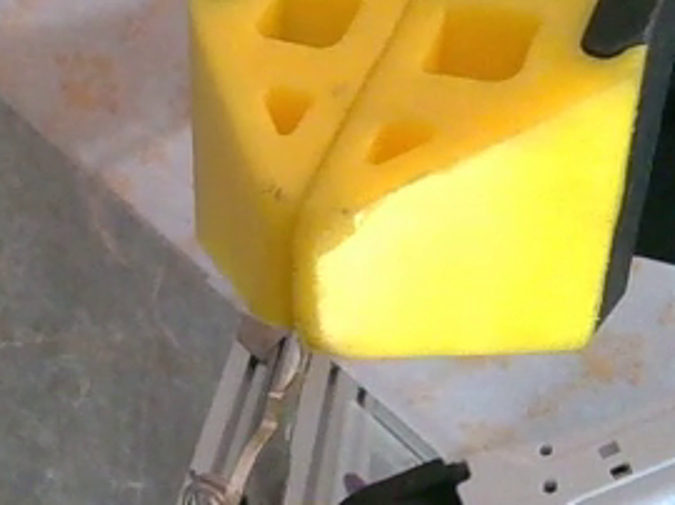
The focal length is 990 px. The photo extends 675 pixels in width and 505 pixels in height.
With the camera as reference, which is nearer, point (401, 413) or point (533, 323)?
point (533, 323)

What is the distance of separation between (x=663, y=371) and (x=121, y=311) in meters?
0.40

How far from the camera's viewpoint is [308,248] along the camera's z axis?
3.45 inches

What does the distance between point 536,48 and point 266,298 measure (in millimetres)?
36

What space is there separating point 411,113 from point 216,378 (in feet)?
1.88

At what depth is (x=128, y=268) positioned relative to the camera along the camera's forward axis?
0.66 m

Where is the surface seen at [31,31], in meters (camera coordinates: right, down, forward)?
(-0.225, -0.163, 0.698)

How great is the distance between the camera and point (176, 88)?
705mm

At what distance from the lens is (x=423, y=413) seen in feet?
2.60

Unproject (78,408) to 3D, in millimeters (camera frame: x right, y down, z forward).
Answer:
(-141, 85, 529)

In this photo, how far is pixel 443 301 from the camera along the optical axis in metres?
0.10

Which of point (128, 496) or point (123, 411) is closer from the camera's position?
point (128, 496)

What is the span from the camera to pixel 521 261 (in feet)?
0.33

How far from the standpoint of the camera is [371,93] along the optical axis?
0.315ft

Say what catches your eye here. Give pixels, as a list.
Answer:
- thin silvery key (276,398)

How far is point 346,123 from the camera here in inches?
3.69

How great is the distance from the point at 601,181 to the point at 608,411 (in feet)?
2.33

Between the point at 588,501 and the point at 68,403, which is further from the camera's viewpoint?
the point at 68,403
